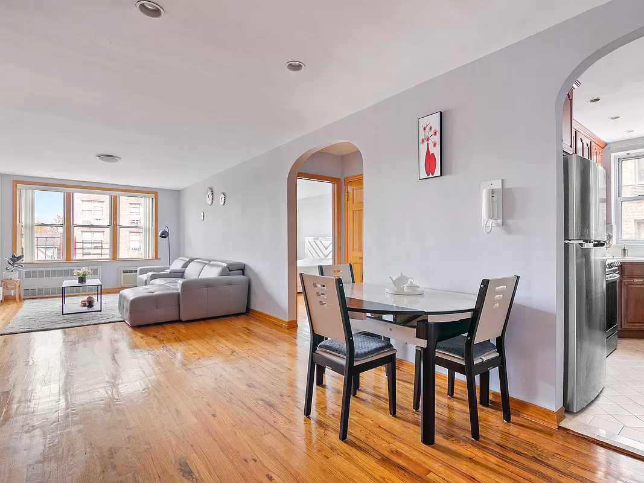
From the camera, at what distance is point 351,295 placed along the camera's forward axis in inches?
96.2

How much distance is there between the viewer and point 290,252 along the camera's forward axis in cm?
469

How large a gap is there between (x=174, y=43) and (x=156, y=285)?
13.6 ft

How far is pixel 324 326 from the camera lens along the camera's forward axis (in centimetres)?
223

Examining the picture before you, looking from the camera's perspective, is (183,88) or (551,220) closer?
(551,220)

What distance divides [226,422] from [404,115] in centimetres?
267

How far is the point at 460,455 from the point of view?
6.09 feet

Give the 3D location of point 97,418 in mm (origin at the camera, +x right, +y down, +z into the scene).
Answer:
(-1385, 1096, 2354)

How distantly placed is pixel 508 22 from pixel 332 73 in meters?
1.24

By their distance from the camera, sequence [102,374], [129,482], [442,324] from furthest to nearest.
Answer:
1. [102,374]
2. [442,324]
3. [129,482]

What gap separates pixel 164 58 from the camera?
2.63 m

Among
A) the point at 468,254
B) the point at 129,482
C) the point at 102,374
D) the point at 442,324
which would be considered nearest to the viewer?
the point at 129,482

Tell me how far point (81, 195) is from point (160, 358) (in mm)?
6064

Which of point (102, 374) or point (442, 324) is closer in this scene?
point (442, 324)

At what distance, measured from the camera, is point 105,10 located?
81.8 inches

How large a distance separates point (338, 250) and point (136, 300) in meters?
2.81

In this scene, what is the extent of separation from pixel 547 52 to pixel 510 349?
1867mm

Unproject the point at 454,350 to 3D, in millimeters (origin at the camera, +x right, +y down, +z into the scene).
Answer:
(757, 621, 2080)

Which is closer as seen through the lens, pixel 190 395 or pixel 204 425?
pixel 204 425

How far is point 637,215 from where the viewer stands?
4433 millimetres

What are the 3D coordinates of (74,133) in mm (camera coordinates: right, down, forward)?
(-2884, -1268, 4458)

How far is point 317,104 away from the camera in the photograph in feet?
11.4

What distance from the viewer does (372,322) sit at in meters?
2.31
